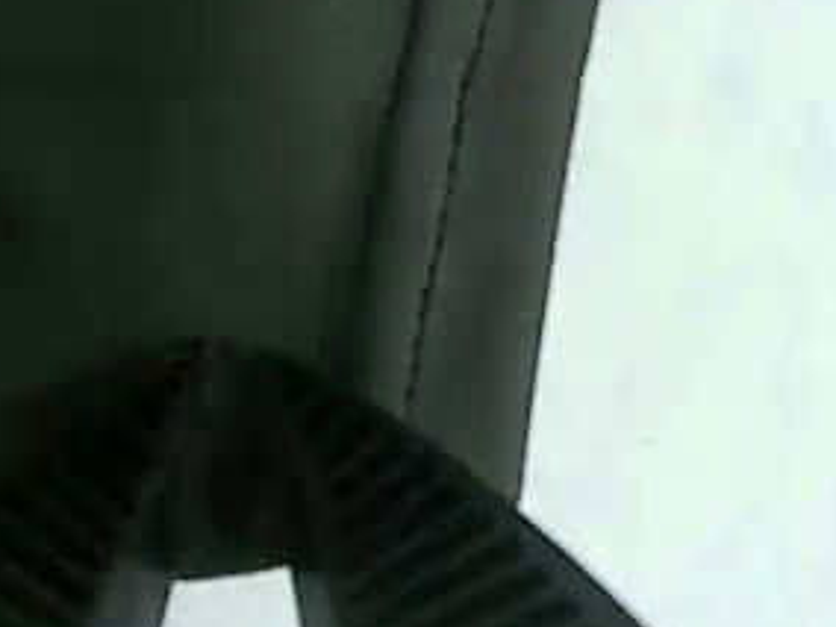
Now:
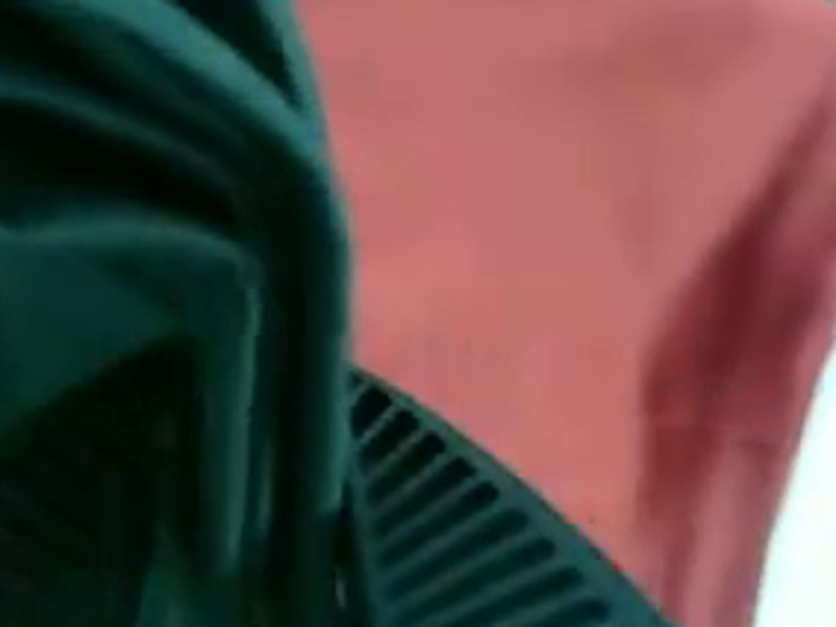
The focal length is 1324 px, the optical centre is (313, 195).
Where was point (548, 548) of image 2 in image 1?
on the gripper
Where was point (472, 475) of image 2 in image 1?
on the gripper
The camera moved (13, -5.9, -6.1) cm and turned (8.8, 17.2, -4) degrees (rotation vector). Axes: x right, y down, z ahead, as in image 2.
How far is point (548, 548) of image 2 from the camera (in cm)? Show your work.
Match in image 1: it moves with the camera, so can't triangulate
Depth by eye ≈ 10.4 cm
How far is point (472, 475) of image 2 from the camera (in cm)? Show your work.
Match in image 1: it moves with the camera, so can't triangulate
Depth by eye ≈ 11.4 cm
